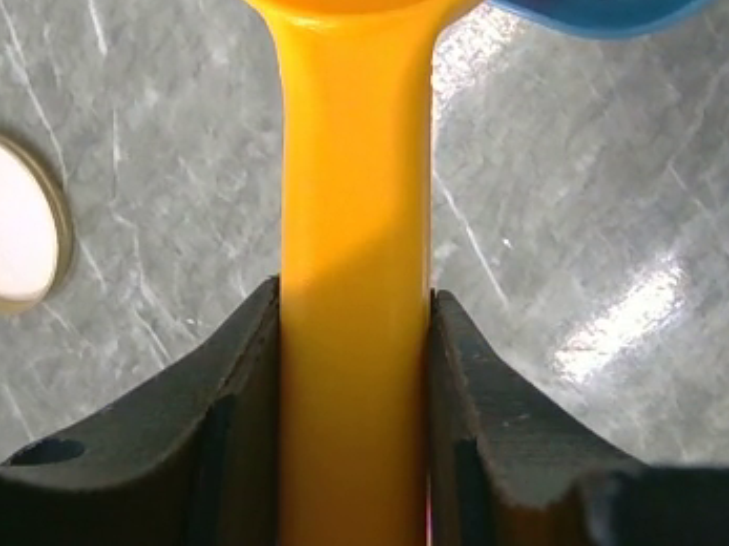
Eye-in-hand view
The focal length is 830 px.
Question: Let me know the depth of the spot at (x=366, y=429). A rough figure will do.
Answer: Approx. 12 cm

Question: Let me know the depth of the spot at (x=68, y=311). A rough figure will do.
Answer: Approx. 38 cm

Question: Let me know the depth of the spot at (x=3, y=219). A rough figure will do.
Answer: Approx. 37 cm

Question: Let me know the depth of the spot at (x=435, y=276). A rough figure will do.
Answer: Approx. 30 cm

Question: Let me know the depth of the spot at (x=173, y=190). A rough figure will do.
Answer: Approx. 33 cm

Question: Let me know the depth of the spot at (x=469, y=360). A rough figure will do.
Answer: Approx. 11 cm

